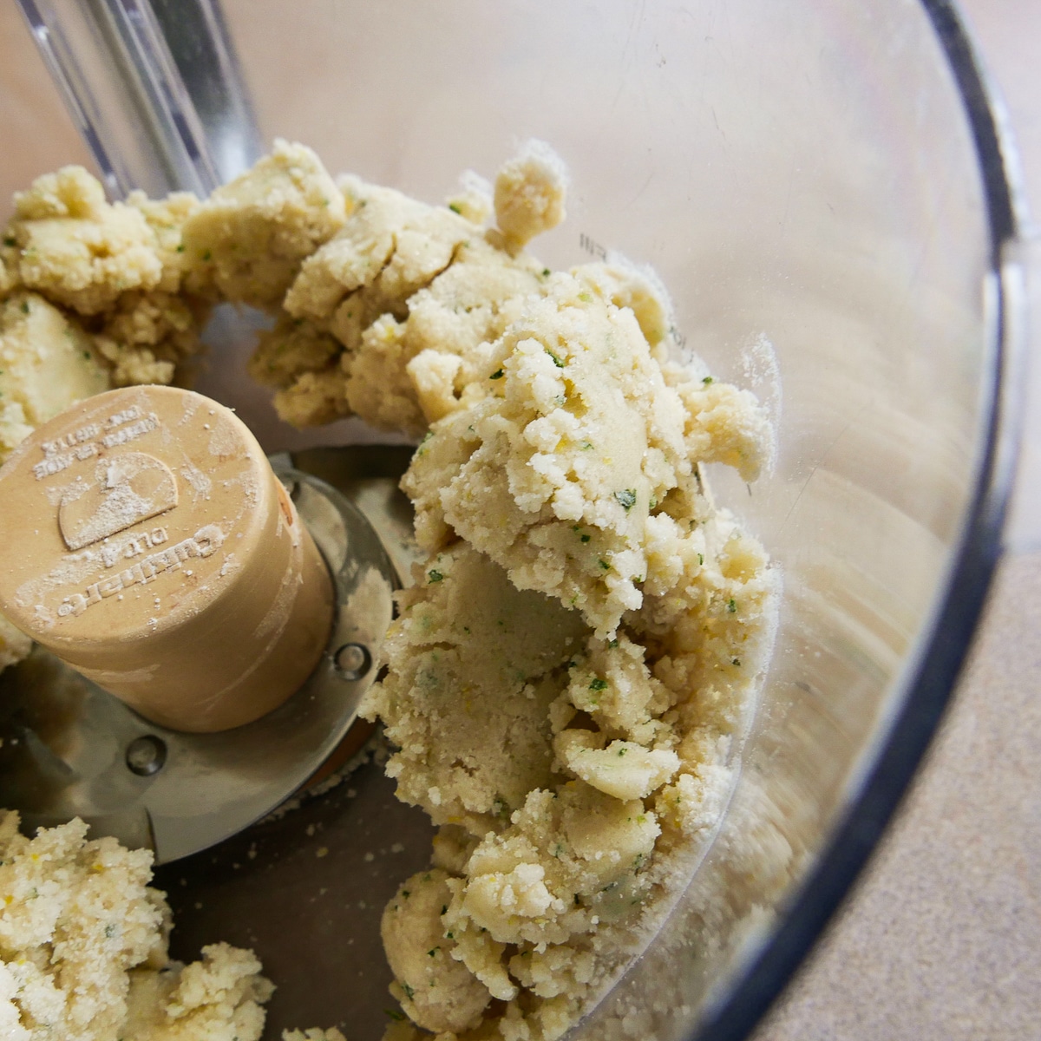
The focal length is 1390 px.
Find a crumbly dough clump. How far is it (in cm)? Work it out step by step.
Position in the image: (262, 225)
Opposite edges: (199, 288), (323, 167)
Size in pixels = sqrt((323 - 199)^2 + (288 - 167)^2) = 173 px
True size ≈ 2.8 cm
Depth = focal length * true size / size in pixels = 1390 * 2.8 / 173 = 22.5 cm
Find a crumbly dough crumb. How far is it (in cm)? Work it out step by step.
Position in the image: (530, 193)
Opposite edges: (513, 250), (545, 141)
Size in pixels = sqrt((545 - 513)^2 + (250 - 141)^2) = 114 px
True size ≈ 1.8 cm
Depth = focal length * true size / size in pixels = 1390 * 1.8 / 114 = 21.9 cm
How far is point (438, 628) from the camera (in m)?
0.19
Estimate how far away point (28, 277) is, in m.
0.22
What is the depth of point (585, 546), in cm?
17.6
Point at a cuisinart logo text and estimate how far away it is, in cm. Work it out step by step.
Position in the image: (146, 569)
Opposite edges: (58, 611), (223, 532)
Size in pixels = sqrt((223 - 58)^2 + (611 - 532)^2) = 183 px
True size ≈ 2.5 cm
Depth = focal length * true size / size in pixels = 1390 * 2.5 / 183 = 19.0 cm
